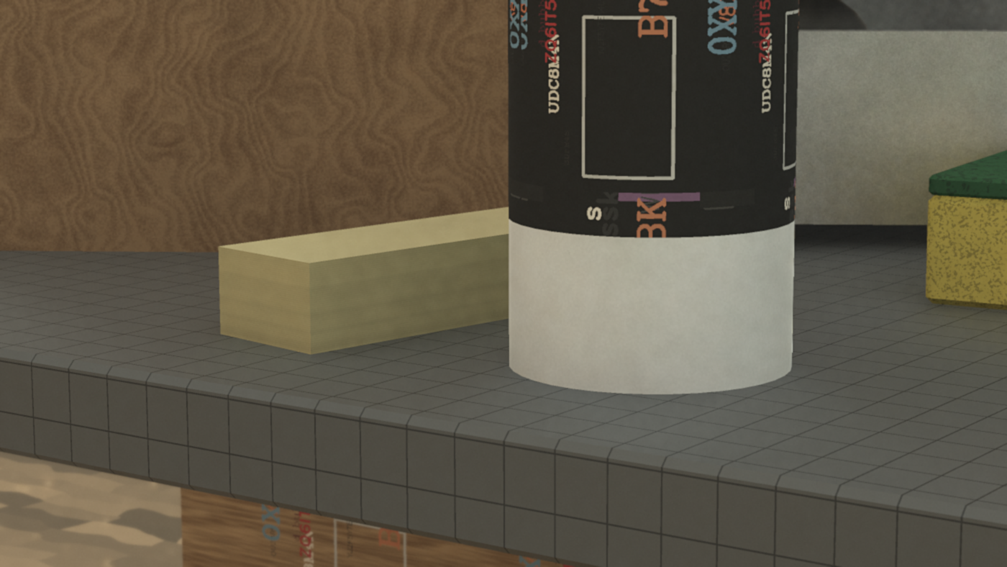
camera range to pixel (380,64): 79.1 centimetres
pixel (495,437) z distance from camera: 54.1 centimetres
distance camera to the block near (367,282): 64.1 centimetres
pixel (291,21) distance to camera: 79.1 centimetres
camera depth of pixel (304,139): 79.7 centimetres
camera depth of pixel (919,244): 81.9 centimetres
